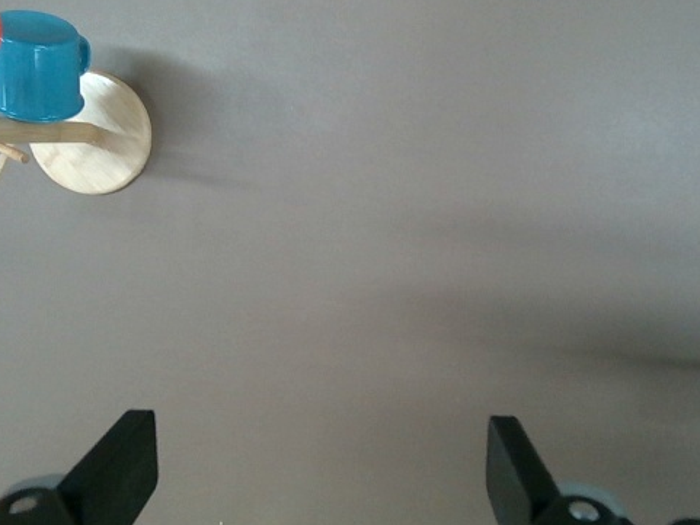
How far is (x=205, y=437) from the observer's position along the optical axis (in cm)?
67.9

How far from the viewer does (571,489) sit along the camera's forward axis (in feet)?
2.23

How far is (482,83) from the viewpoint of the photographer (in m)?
0.58

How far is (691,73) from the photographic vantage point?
1.878 ft

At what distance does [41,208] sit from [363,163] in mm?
361

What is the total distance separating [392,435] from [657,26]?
20.96 inches

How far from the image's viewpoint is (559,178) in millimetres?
601

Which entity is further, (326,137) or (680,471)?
(680,471)

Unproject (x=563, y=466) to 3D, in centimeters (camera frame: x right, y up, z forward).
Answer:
(25.3, -24.1, 67.3)

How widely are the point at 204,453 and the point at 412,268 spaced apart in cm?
33.3

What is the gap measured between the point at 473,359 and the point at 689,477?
0.982 ft

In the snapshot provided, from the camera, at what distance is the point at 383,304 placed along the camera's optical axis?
63.7cm

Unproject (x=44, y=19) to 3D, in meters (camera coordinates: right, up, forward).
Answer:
(-0.252, 0.200, 0.456)

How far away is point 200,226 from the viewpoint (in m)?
0.62

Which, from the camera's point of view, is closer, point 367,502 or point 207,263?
point 207,263

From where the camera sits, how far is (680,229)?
1.995ft

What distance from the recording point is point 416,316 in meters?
0.64

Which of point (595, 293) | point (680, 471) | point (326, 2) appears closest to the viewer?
point (326, 2)

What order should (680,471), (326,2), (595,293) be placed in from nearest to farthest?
(326,2), (595,293), (680,471)

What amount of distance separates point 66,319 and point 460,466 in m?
0.49

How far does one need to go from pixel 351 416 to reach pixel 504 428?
52.5 centimetres

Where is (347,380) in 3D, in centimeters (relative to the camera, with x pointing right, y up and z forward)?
(-0.3, -13.5, 65.8)

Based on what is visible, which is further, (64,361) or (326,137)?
(64,361)
